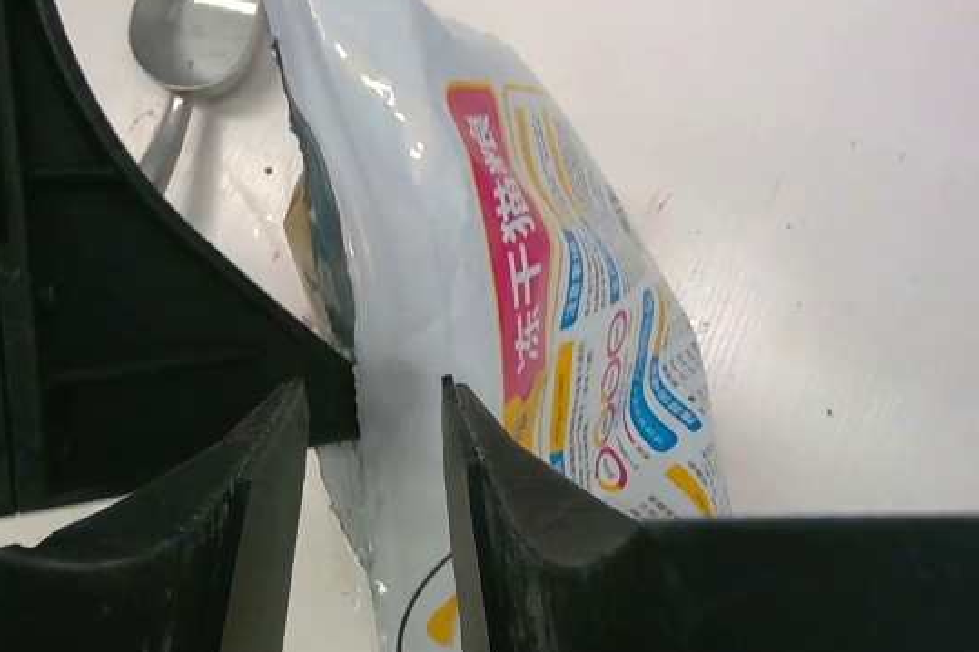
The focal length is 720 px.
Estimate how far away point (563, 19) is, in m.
0.44
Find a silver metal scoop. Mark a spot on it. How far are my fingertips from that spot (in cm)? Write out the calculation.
Where the fingertips would meet: pixel (373, 399), depth ≈ 14.9 cm
Silver metal scoop: pixel (198, 20), depth ≈ 46.9 cm
Ahead = object depth - fingertip depth = 46.9 - 14.9 = 32.0 cm
Right of the fingertips ≈ -12.9 cm
Down from the fingertips ≈ -20.8 cm
Total distance = √(ahead² + right² + down²) = √(32.0² + (-12.9)² + (-20.8)²) = 40.3 cm
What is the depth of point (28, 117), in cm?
13.4
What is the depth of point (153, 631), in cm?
6.0
